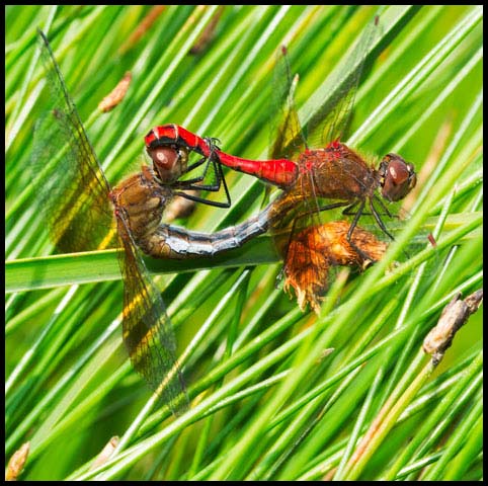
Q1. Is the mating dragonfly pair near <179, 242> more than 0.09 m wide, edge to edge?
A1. no

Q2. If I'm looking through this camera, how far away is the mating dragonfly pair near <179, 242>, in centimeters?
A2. 15.3 cm

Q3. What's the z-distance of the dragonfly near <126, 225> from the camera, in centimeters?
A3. 15.2 cm

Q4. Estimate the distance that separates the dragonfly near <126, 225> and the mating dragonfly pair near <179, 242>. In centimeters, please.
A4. 0.8 cm

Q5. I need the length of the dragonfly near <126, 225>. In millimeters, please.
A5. 57 mm

